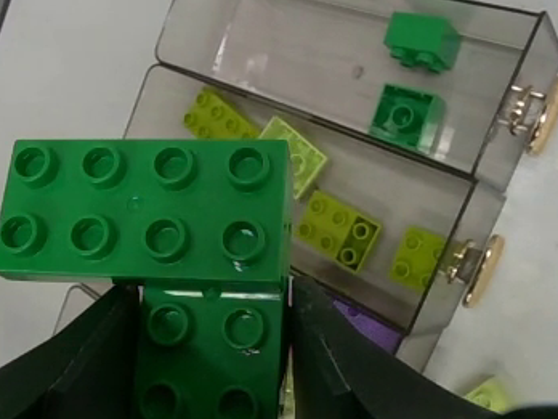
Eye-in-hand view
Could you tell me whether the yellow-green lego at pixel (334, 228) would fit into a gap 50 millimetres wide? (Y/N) Y
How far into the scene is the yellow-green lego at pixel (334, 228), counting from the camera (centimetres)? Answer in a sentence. The depth of the yellow-green lego at pixel (334, 228) is 36.8 centimetres.
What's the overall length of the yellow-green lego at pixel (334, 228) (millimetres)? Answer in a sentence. The physical length of the yellow-green lego at pixel (334, 228) comes to roughly 44 millimetres.
